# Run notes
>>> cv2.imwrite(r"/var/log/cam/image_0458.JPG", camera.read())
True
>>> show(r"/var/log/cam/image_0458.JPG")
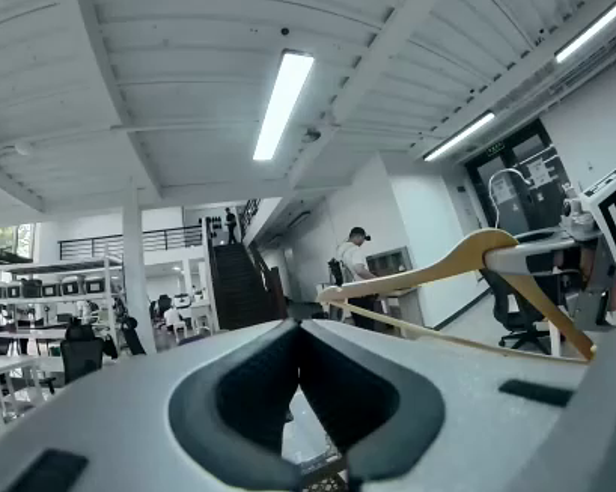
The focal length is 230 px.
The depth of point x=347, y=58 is 5 feet.
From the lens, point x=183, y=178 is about 9 feet away.
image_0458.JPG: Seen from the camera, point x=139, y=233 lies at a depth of 9 feet.
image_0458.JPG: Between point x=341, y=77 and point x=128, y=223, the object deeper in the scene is point x=128, y=223.
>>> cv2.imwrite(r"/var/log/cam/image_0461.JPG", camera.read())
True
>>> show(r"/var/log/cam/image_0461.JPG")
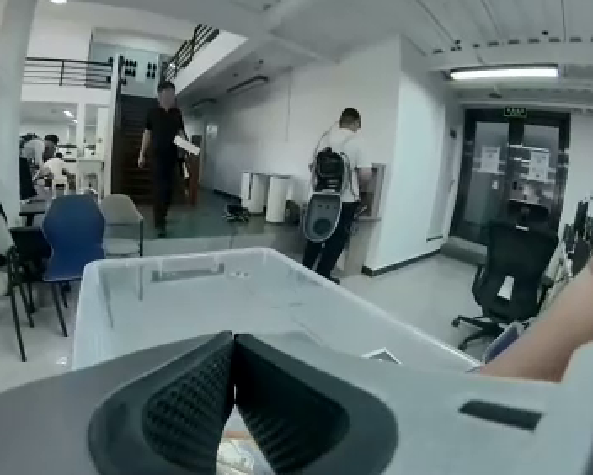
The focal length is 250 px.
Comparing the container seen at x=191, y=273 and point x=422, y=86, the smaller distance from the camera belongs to the container seen at x=191, y=273.
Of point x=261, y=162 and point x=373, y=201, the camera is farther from point x=261, y=162.
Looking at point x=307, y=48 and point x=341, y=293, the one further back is point x=307, y=48.
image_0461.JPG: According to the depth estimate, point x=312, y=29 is 8 feet from the camera.
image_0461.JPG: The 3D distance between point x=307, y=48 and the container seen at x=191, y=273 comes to 10 feet.
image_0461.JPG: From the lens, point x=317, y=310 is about 2 feet away.
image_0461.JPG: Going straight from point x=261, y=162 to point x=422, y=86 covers 9 feet.
